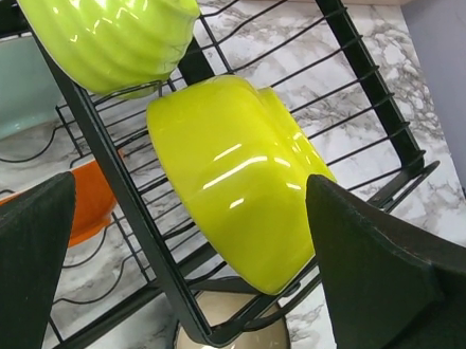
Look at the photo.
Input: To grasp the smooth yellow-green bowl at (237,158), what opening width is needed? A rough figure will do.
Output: about 0.09m
